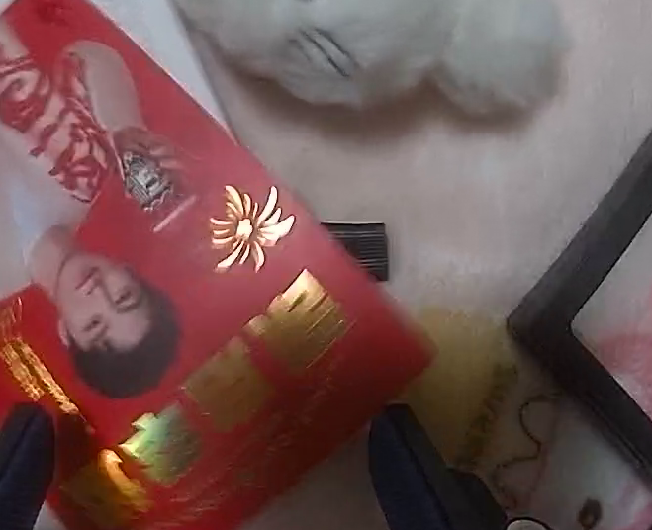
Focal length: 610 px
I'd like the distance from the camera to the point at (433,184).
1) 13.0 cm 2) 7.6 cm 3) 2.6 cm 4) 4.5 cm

1)

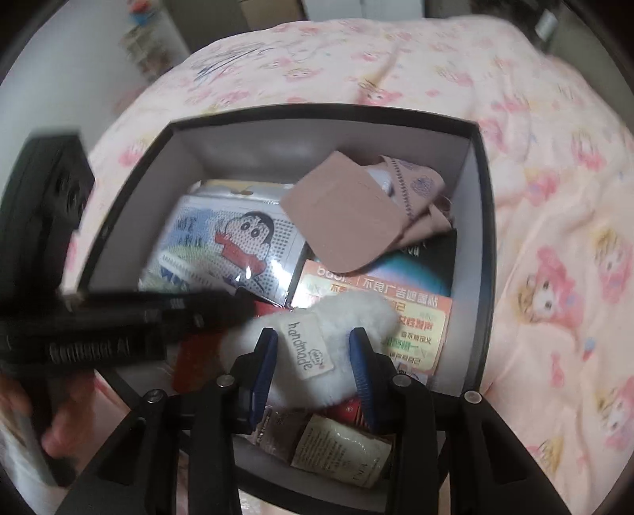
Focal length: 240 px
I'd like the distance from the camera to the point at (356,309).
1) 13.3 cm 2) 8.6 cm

1)

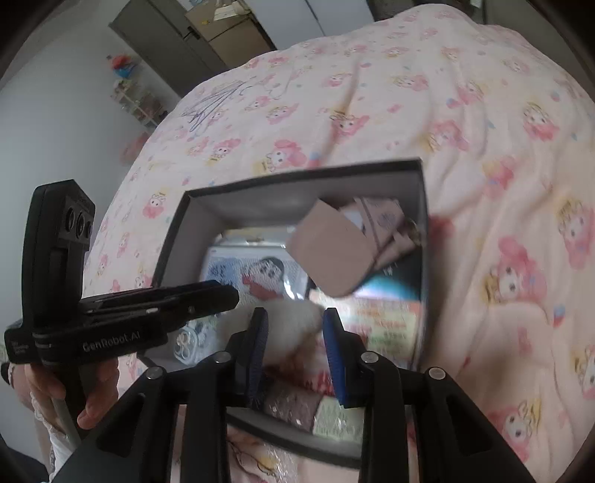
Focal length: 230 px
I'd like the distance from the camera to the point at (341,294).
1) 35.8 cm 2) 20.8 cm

2)

